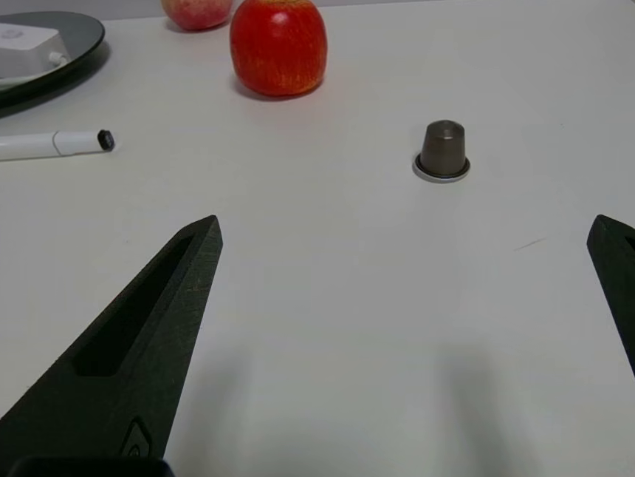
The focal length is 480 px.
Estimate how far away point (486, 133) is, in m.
0.333
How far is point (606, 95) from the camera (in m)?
0.368
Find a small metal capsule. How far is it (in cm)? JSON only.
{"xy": [443, 151], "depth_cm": 28.4}
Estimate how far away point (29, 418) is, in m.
0.070
